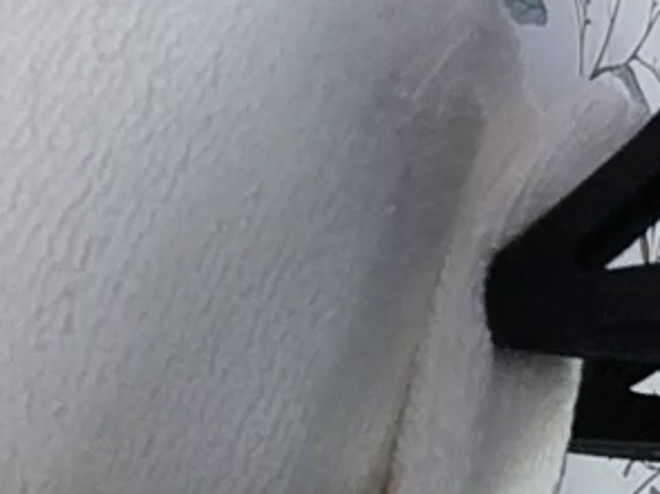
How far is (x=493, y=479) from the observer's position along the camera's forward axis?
0.102 meters

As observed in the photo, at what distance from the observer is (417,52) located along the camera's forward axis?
0.376 ft

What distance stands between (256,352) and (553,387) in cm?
5.4

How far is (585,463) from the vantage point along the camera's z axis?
0.157 metres

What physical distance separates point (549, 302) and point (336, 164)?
0.113ft

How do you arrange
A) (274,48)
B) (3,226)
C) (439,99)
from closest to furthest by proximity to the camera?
(3,226)
(274,48)
(439,99)

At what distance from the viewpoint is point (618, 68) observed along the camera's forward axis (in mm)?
194

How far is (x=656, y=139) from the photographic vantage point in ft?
0.337

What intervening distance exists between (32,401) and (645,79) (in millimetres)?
198

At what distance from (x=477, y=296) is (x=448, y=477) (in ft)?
0.090

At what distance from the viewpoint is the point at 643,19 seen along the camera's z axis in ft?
0.708

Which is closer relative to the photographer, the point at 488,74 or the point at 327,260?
the point at 327,260

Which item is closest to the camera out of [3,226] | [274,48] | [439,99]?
[3,226]

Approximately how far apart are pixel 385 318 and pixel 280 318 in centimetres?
1.9

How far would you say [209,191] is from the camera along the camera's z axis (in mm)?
84

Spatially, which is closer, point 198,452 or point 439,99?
point 198,452

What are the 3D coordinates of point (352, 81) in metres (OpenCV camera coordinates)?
(0.003, -0.023, 0.103)

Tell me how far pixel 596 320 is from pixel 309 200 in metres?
0.040

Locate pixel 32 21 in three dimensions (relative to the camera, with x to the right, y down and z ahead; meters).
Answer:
(-0.030, -0.022, 0.071)

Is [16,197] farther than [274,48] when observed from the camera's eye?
No

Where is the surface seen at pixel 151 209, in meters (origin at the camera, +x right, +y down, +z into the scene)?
(-0.019, -0.004, 0.079)

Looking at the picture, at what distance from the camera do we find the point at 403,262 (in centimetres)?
10.7

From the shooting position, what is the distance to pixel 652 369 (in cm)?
12.7
